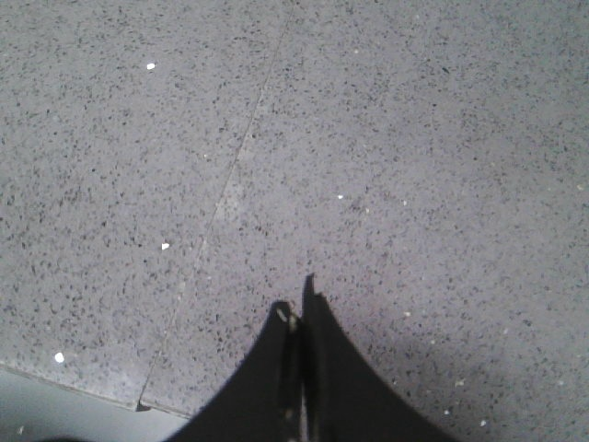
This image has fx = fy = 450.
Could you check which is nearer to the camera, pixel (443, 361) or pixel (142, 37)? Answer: pixel (443, 361)
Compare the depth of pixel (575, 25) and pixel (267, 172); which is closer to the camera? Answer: pixel (267, 172)
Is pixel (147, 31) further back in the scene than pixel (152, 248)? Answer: yes
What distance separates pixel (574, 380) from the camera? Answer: 26.0 centimeters
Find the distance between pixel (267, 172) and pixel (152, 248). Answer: 8.6 centimeters
